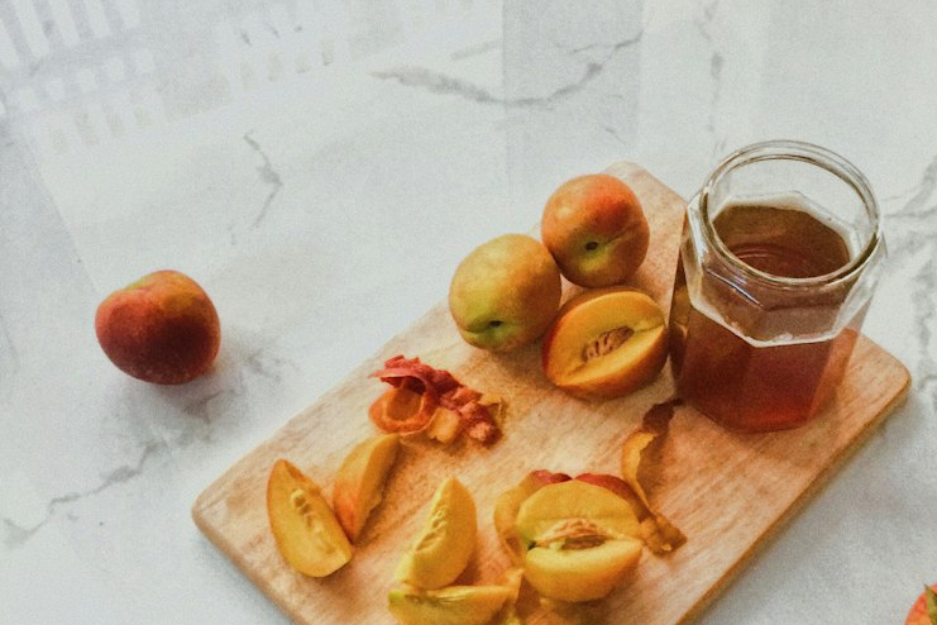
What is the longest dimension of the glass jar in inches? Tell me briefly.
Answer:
5.1 in, roughly.
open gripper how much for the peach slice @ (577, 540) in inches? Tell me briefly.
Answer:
2.1 in wide.
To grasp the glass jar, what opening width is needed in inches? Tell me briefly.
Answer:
Close to 3.4 in.
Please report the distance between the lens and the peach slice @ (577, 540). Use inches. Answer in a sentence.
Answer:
It's 33.8 in away.
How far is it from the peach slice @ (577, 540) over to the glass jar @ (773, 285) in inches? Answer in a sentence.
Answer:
The distance is about 5.4 in.
